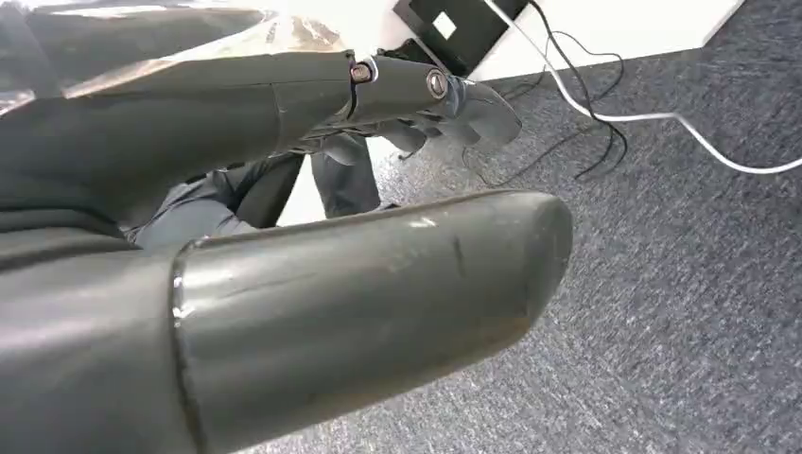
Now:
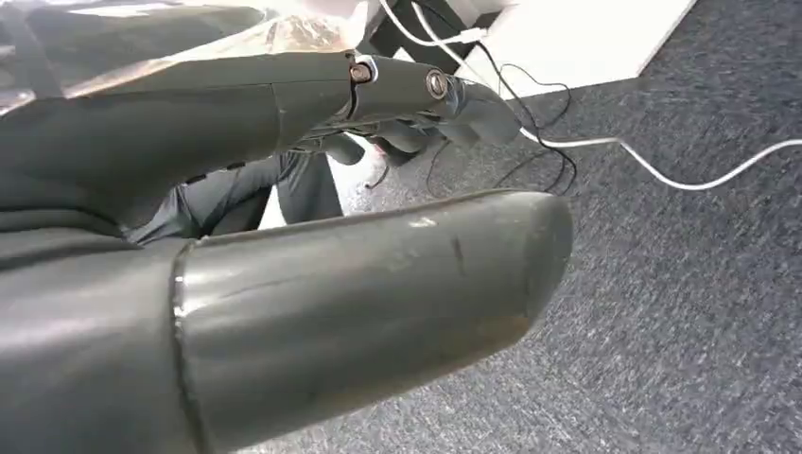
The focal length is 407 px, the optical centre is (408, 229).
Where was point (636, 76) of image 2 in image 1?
[701, 45]
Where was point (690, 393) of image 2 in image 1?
[738, 391]
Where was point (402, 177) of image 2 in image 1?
[436, 149]
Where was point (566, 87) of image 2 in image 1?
[619, 58]
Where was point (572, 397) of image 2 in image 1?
[605, 384]
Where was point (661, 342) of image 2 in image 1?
[708, 335]
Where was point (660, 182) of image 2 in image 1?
[721, 163]
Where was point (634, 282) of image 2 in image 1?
[682, 270]
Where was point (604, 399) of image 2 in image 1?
[640, 389]
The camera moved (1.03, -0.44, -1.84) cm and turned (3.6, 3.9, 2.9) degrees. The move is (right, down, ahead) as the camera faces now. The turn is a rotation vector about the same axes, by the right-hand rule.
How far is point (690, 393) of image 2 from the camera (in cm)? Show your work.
Same point in image 1: (738, 391)
Lens distortion: small
With the camera's turn undone = (738, 391) rotated by (-3.6, -3.9, -2.9) degrees = (710, 396)
Parallax in x = 710 - 690 = 20 px
Pixels from centre = 710 - 408 = 302 px
Depth = (focal length · move right - pixels from centre · move ahead) / parallax = (407 · 1.03 - 302 · (-1.84)) / 20 = (419.21 - (-555.68)) / 20 = 974.89 / 20 = 48.7 cm
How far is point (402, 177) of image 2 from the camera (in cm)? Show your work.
Same point in image 1: (436, 149)
Lens distortion: small
With the camera's turn undone = (436, 149) rotated by (-3.6, -3.9, -2.9) degrees = (405, 175)
Parallax in x = 405 - 402 = 3 px, too small to triangulate
Depth ≈ 124.8 cm
